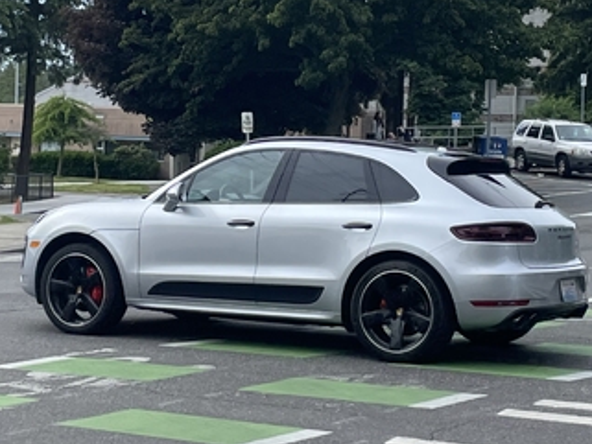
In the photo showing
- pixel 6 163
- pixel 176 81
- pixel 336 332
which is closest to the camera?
pixel 336 332

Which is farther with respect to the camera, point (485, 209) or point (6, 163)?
point (6, 163)

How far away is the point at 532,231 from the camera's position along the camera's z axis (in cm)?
997

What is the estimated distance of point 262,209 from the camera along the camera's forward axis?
1064 centimetres

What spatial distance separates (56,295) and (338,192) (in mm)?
2751

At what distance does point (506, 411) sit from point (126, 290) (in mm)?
3898

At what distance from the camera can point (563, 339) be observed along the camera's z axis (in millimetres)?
12005

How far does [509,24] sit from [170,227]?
33.4m

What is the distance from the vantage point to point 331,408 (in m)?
8.45

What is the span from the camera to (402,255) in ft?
32.9

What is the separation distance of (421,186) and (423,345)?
1.17 meters

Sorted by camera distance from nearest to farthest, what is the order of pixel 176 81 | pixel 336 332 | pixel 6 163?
pixel 336 332 → pixel 176 81 → pixel 6 163

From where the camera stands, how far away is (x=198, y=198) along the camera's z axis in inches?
432

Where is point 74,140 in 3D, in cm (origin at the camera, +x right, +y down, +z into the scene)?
(-1154, -423, 7125)

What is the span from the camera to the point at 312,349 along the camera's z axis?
10.9 meters

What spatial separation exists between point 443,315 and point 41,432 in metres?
3.34

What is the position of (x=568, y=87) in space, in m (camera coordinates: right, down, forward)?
(13.11, -6.47, 66.03)

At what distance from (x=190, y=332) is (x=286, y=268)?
5.50ft

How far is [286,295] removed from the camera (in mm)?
10455

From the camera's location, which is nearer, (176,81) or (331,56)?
(331,56)

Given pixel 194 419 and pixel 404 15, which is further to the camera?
pixel 404 15

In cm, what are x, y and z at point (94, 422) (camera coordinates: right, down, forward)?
(-115, 115, 792)

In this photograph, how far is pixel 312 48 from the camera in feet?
131
